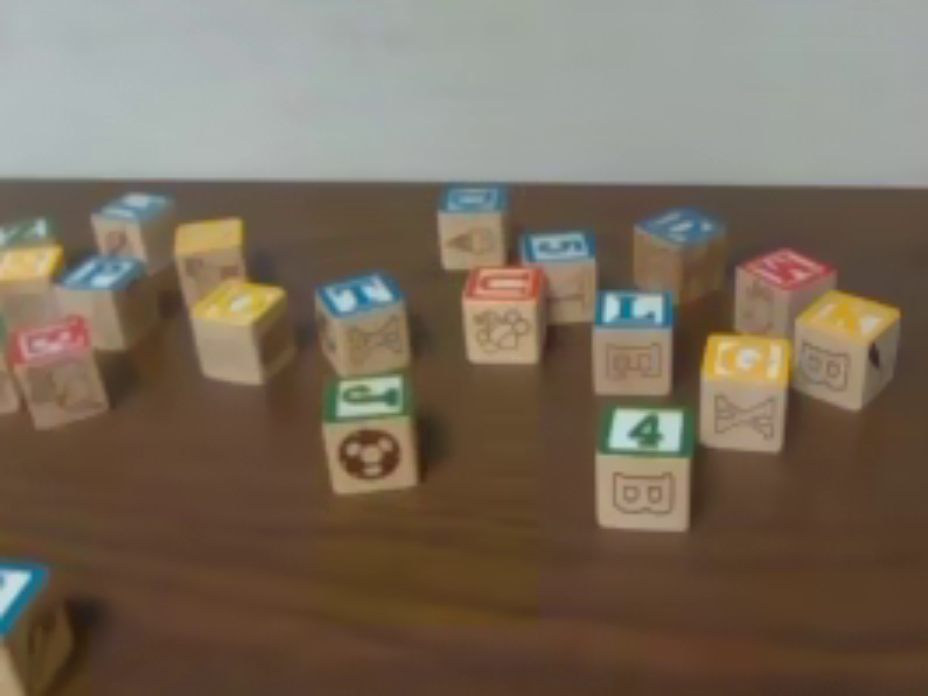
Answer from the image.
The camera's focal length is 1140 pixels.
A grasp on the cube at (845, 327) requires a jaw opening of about 36 mm.
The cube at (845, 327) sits 419 mm from the camera.
